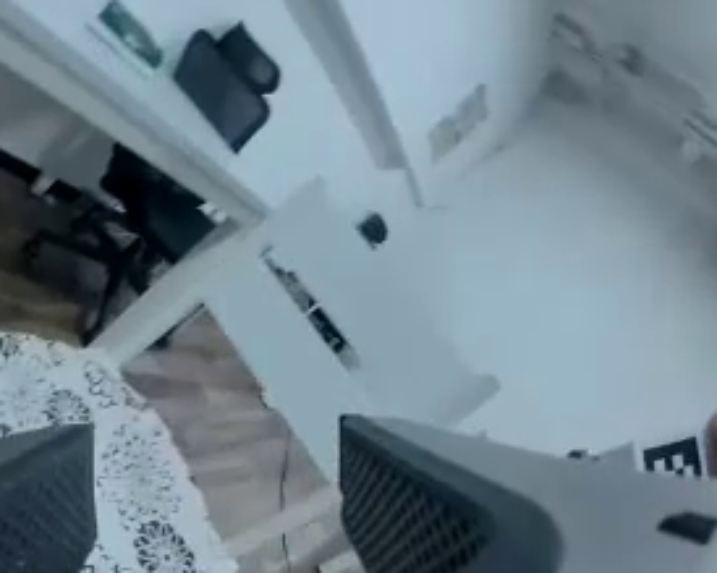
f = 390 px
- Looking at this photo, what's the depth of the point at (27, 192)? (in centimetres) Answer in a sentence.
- The point at (27, 192) sits 112.0 centimetres from the camera.
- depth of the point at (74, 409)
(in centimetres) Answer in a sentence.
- The point at (74, 409) appears at a camera distance of 39.4 centimetres.
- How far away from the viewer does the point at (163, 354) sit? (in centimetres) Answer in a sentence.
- The point at (163, 354) appears at a camera distance of 136.3 centimetres.
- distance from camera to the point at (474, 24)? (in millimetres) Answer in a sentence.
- The point at (474, 24) has a depth from the camera of 2052 millimetres.
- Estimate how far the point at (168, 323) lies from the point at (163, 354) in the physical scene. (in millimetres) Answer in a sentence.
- The actual distance between the point at (163, 354) and the point at (168, 323) is close to 967 millimetres.
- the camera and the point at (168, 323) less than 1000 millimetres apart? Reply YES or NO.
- YES
